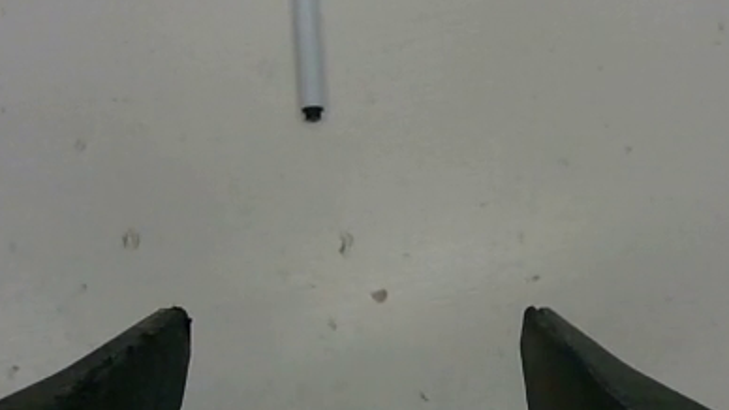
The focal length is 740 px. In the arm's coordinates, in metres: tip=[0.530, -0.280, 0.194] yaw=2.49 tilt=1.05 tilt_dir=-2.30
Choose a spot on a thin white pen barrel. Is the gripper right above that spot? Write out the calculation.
Thin white pen barrel: at (312, 91)
Going straight down, the gripper lands at: (325, 337)
Gap right in the image ≈ -0.008 m
Gap up in the image ≈ 0.107 m
Image right, in the arm's axes = (cos(yaw), sin(yaw)) = (cos(2.49), sin(2.49)) = (-0.795, 0.606)
Image up, in the arm's axes = (-sin(yaw), cos(yaw)) = (-0.606, -0.795)
Move = gap right · image right + gap up · image up = -0.008 · (-0.795, 0.606) + 0.107 · (-0.606, -0.795) = (-0.058, -0.090) m
Target = tip + move = (0.530, -0.280) + (-0.058, -0.090) = (0.472, -0.370) m
Distance to move = √((-0.058)² + (-0.090)²) = 0.107 m
Lined up (within 0.02 m)? 0.107 ≥ 0.02, so no
